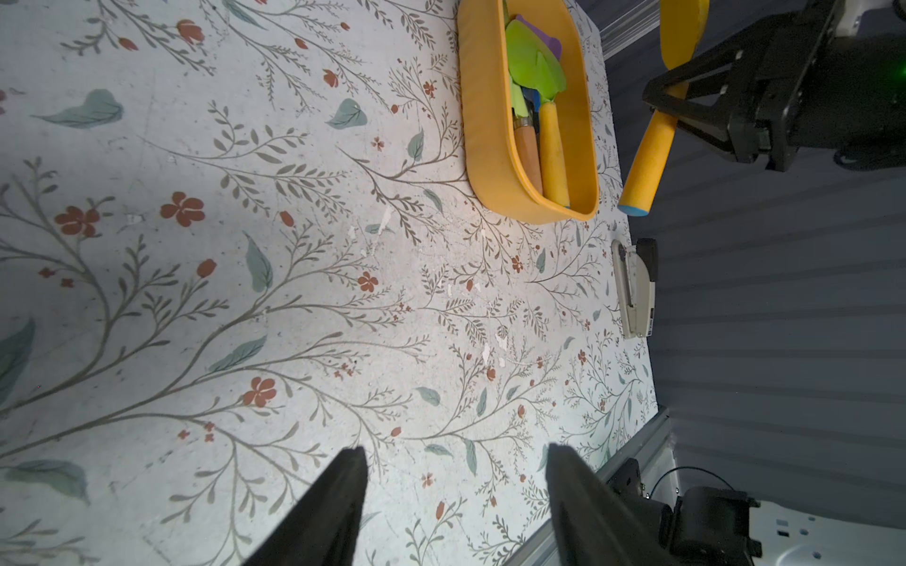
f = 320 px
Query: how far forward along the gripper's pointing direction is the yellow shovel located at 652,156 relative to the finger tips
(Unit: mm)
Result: 232
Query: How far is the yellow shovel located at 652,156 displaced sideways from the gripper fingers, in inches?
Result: right 6.9
